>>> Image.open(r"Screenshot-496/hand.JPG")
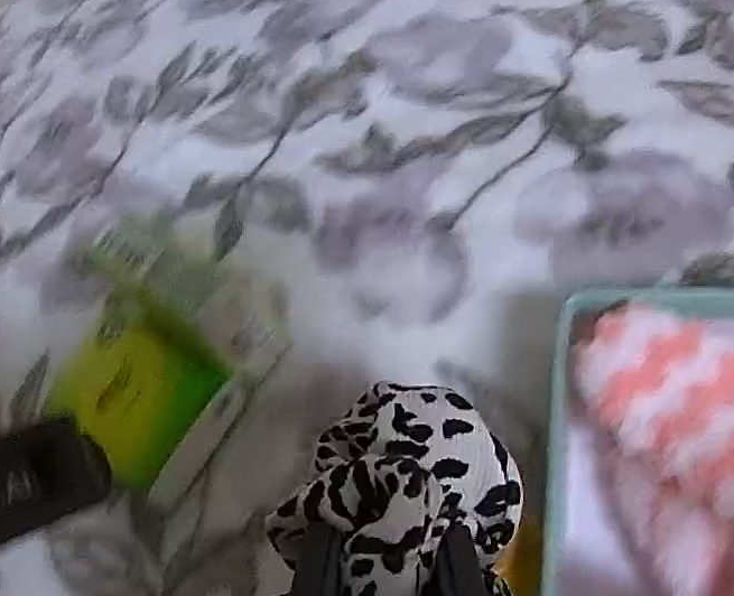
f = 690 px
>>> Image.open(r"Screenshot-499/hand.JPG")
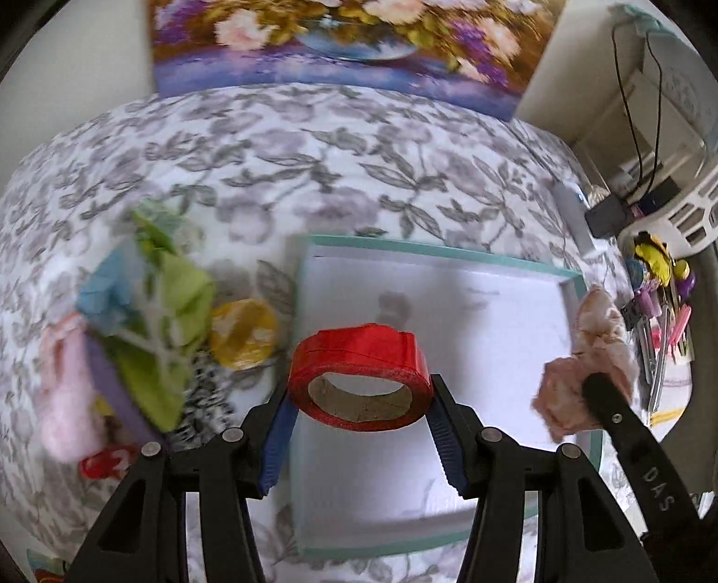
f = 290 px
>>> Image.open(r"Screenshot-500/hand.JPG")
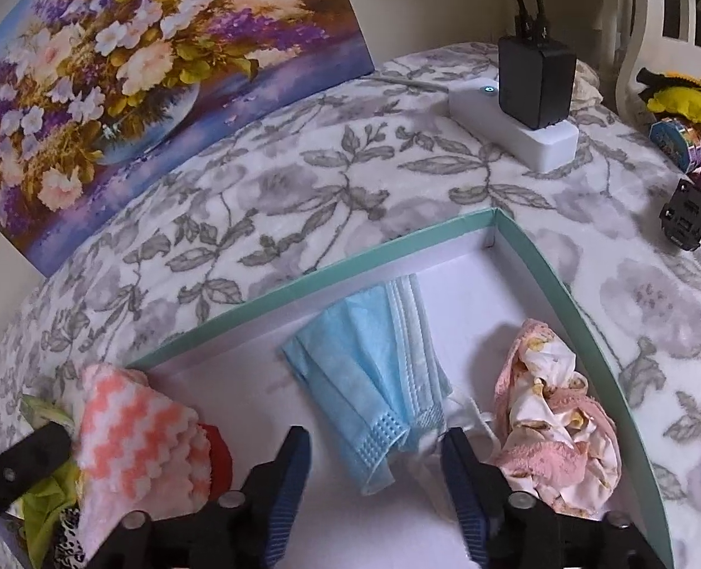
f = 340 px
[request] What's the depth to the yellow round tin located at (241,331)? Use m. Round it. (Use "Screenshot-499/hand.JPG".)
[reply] In camera coordinates, the yellow round tin located at (241,331) has a depth of 0.19 meters.
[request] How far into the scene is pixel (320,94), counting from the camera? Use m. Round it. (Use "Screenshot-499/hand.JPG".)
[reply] Pixel (320,94) lies at roughly 0.33 meters from the camera.
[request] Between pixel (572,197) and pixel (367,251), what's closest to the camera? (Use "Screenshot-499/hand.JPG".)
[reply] Between pixel (367,251) and pixel (572,197), the nearer to the camera turns out to be pixel (367,251).
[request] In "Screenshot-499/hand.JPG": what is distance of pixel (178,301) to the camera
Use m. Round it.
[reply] From the lens, pixel (178,301) is about 0.16 meters away.
